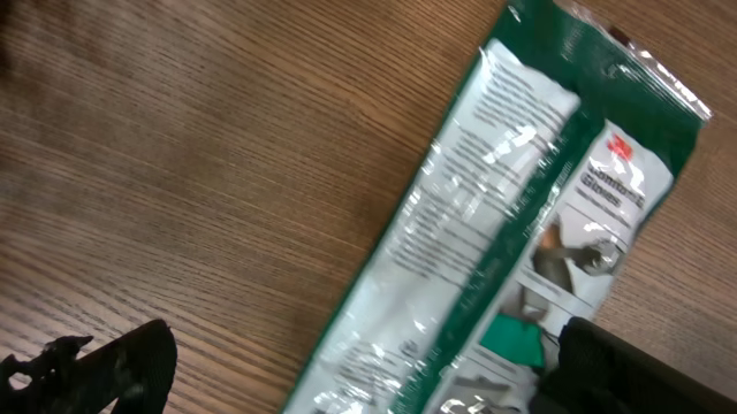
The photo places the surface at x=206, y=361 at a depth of 18.7 cm.
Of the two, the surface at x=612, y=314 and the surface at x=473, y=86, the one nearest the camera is the surface at x=473, y=86.
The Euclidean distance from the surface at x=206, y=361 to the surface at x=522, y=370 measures 16.5 cm.
